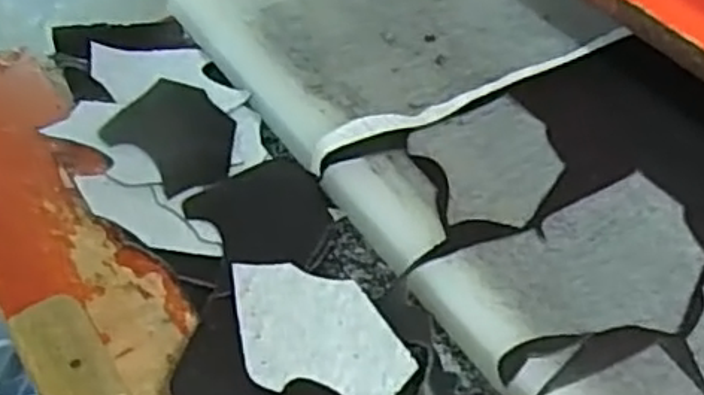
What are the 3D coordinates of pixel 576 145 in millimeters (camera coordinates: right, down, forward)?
(168, -39, 648)

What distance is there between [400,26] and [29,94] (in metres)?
0.314

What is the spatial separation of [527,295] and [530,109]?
179 mm

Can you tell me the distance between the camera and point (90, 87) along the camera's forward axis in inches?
27.04

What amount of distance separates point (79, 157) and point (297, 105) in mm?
168

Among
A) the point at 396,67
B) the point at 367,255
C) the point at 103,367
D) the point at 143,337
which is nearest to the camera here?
the point at 103,367

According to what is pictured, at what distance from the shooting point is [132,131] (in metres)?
0.663

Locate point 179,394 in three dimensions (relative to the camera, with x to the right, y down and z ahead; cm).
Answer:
(-10.0, 11.5, 50.1)

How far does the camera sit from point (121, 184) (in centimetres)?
61.6

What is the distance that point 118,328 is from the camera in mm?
540

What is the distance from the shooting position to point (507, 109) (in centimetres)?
66.8

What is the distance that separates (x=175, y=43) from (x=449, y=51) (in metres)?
0.241

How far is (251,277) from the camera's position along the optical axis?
0.571 m

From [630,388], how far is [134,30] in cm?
50.6

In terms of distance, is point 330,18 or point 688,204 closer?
point 688,204

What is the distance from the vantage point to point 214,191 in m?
0.632

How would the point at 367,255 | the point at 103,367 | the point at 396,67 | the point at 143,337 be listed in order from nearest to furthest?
the point at 103,367
the point at 143,337
the point at 367,255
the point at 396,67

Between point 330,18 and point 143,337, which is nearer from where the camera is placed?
point 143,337

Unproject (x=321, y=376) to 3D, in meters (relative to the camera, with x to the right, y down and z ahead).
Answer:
(-0.019, 0.110, 0.531)

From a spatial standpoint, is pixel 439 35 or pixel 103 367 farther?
pixel 439 35

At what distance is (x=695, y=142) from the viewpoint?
0.638 metres

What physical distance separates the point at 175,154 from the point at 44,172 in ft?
0.313

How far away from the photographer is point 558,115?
26.12 inches
